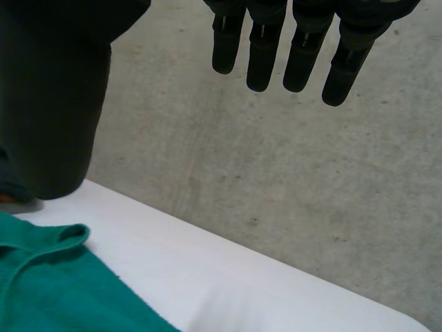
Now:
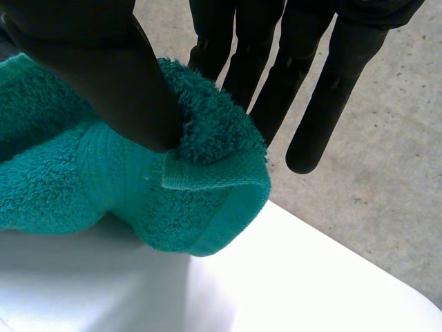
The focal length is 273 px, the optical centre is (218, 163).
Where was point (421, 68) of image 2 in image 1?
[363, 120]
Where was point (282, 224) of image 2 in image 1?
[273, 277]
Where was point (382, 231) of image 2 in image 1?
[364, 264]
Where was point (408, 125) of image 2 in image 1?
[364, 168]
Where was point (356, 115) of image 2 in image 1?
[319, 166]
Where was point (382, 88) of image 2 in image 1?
[336, 140]
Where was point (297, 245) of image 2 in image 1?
[289, 297]
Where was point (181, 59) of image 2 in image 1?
hidden
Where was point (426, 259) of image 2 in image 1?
[407, 284]
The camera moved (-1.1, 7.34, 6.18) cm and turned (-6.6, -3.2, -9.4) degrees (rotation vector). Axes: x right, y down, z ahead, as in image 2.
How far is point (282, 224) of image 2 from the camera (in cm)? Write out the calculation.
Match in image 1: (273, 277)
Lens distortion: small
With the camera's turn undone = (273, 277) rotated by (6.6, 3.2, 9.4) degrees = (270, 251)
Disparity in y = 251 − 224 = 27 px
Pixels from centre = 251 − 163 = 88 px
Depth = (focal length × move down − pixels from centre × move ahead) / disparity = (273 × 7.34 − 88 × 6.18) / 27 = (2003.82 − 543.84) / 27 = 1459.98 / 27 = 54.1 cm
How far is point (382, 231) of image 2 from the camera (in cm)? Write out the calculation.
Match in image 1: (364, 264)
Lens distortion: small
With the camera's turn undone = (364, 264) rotated by (6.6, 3.2, 9.4) degrees = (362, 255)
Disparity in y = 255 − 231 = 24 px
Pixels from centre = 255 − 163 = 92 px
Depth = (focal length × move down − pixels from centre × move ahead) / disparity = (273 × 7.34 − 92 × 6.18) / 24 = (2003.82 − 568.56) / 24 = 1435.26 / 24 = 59.8 cm
